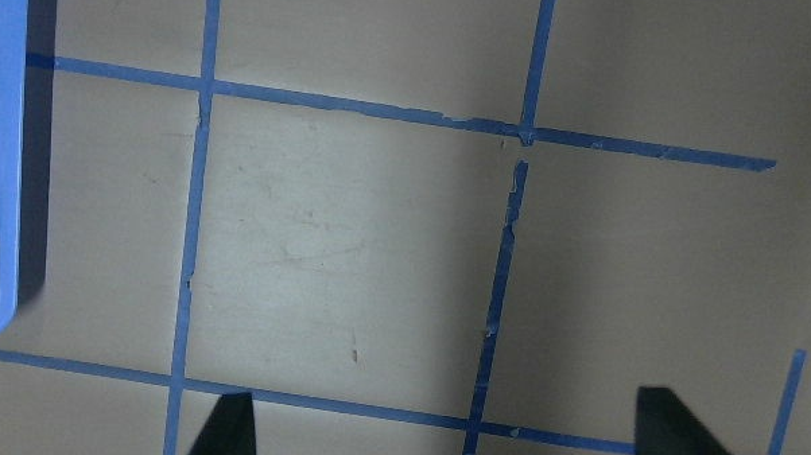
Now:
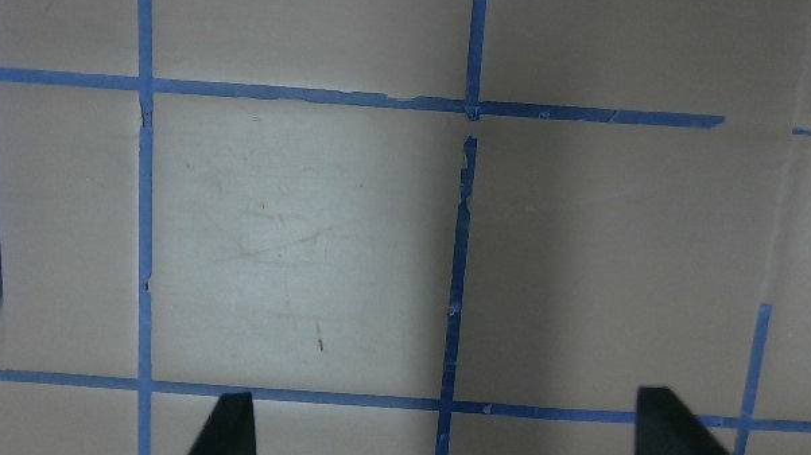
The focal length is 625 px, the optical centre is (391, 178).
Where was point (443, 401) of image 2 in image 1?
[472, 422]
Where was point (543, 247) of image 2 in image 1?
[584, 275]
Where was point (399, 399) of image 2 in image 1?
[428, 415]
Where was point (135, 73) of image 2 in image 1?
[197, 73]
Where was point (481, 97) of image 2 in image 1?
[536, 123]
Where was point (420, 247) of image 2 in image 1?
[463, 266]
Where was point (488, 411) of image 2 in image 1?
[515, 434]
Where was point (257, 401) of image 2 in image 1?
[287, 407]
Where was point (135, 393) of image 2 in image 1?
[166, 390]
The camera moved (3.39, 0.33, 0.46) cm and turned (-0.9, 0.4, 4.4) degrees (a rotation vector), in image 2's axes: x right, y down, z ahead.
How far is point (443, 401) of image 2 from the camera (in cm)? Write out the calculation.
In image 1: (472, 422)
Lens distortion: small
Without the rotation = (472, 422) rotated by (0.9, -0.4, -4.4) degrees = (485, 404)
Disparity in x = 485 - 443 = 42 px
Pixels from centre = 485 - 391 = 94 px
Depth = (focal length * move right - pixels from centre * move ahead) / disparity = (625 * 3.39 - 94 * 0.46) / 42 = (2118.75 - 43.24) / 42 = 2075.51 / 42 = 49.4 cm
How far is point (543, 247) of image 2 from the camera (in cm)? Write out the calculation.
In image 1: (584, 275)
Lens distortion: small
Without the rotation = (584, 275) rotated by (0.9, -0.4, -4.4) degrees = (585, 250)
Disparity in x = 585 - 543 = 42 px
Pixels from centre = 585 - 391 = 194 px
Depth = (focal length * move right - pixels from centre * move ahead) / disparity = (625 * 3.39 - 194 * 0.46) / 42 = (2118.75 - 89.24) / 42 = 2029.51 / 42 = 48.3 cm
